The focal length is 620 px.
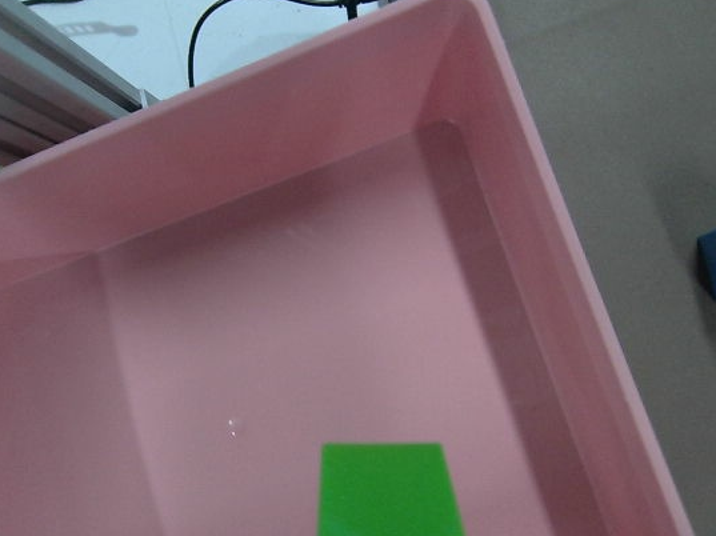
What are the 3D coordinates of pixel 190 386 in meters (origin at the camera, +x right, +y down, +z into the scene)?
(-0.086, 0.060, 0.311)

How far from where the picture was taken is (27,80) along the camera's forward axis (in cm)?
22.1

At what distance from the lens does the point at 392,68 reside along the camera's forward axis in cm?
24.0

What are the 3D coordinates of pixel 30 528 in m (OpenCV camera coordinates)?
(-0.174, 0.139, 0.318)

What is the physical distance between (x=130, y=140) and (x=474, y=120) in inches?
5.73

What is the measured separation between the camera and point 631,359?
28.0 cm

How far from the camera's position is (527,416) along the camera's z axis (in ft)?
0.932

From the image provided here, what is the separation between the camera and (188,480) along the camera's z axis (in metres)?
0.306

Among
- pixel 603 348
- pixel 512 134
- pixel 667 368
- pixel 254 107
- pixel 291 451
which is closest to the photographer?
pixel 603 348

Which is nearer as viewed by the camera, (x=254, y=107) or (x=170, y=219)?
(x=254, y=107)

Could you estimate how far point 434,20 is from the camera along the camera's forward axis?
21.7 centimetres

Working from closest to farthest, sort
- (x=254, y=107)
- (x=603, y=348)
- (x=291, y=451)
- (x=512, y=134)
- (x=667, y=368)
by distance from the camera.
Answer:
(x=603, y=348) → (x=512, y=134) → (x=254, y=107) → (x=667, y=368) → (x=291, y=451)

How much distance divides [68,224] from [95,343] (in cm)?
7.1

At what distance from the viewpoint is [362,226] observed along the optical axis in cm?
30.5

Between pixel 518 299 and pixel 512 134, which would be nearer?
pixel 512 134

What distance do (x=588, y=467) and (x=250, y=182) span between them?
0.205 meters

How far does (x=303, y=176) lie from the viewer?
31.3 centimetres

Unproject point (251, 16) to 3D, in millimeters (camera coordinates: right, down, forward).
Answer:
(-77, -181, 445)

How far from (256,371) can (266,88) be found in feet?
0.472

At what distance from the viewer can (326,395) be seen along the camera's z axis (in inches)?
11.79

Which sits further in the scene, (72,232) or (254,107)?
(72,232)

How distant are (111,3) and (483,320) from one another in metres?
0.380

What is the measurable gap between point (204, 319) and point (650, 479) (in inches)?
8.37
